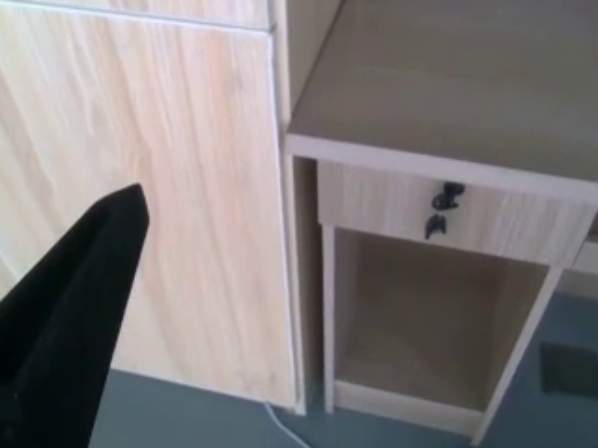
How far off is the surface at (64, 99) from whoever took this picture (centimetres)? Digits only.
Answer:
62.8
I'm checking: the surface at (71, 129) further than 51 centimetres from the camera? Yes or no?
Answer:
yes
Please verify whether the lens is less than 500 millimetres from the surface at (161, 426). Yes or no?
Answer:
no
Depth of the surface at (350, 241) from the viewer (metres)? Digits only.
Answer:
0.818
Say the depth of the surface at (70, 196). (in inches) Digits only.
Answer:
29.1
